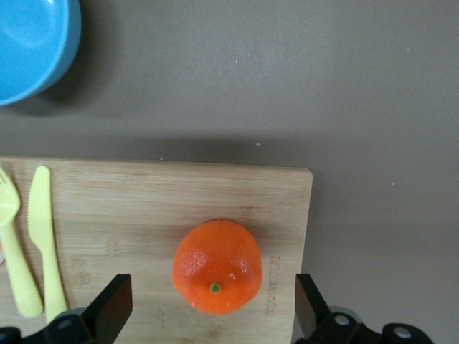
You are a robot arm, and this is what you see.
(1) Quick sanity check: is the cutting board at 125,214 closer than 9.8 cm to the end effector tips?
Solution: No
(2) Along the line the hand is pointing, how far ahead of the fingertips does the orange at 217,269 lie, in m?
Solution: 0.040 m
